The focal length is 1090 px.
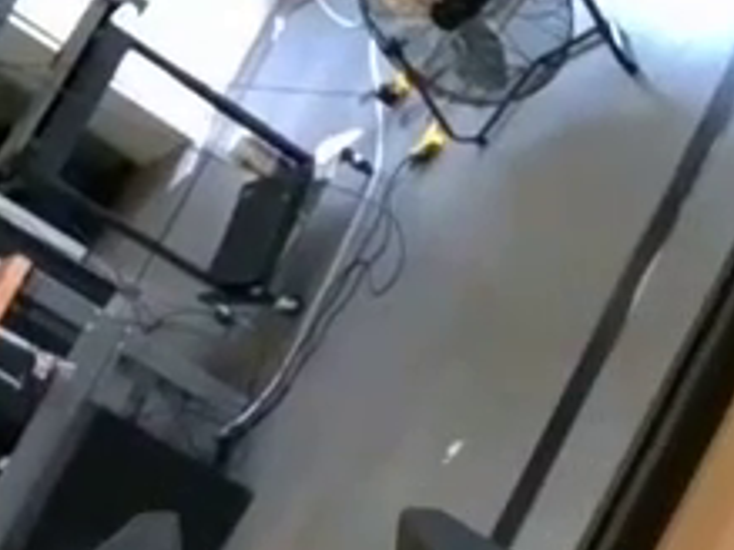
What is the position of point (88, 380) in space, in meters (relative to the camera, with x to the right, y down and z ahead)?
(-0.787, 0.296, 2.970)

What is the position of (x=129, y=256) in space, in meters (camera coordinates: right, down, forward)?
(-0.865, -0.067, 3.860)

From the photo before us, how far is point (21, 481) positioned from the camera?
2849 millimetres

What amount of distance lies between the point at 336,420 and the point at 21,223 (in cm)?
131.4

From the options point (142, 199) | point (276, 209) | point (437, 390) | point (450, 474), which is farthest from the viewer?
point (142, 199)

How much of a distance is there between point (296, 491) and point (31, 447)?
0.74 m

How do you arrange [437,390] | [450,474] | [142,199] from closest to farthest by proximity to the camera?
[450,474], [437,390], [142,199]

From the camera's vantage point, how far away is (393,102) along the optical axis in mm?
3711

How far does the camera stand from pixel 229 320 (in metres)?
3.76

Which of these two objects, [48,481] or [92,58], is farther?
[92,58]

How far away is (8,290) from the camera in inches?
114.17

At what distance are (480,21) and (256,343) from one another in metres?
1.29

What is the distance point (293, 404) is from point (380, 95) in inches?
47.06

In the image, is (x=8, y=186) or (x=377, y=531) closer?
(x=377, y=531)

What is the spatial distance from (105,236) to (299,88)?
1.05 m

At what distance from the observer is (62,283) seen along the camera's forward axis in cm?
312.6

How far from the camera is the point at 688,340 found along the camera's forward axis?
484mm

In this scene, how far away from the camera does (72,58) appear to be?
3.09 metres

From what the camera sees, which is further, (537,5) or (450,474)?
(537,5)

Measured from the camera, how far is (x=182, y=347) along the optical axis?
143.08 inches

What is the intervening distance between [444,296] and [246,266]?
0.98 m

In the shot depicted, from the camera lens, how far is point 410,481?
7.858 feet

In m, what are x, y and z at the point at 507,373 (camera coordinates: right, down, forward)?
(0.280, 0.209, 2.321)
